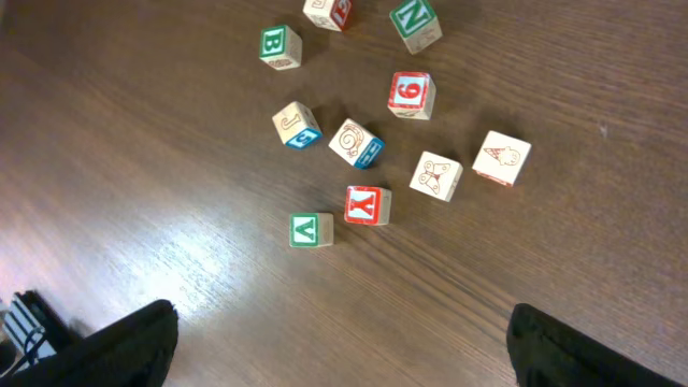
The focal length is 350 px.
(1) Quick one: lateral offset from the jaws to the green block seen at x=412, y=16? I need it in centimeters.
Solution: 5.7 cm to the right
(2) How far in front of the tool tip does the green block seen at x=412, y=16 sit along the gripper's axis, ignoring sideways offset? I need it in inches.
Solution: 9.7 in
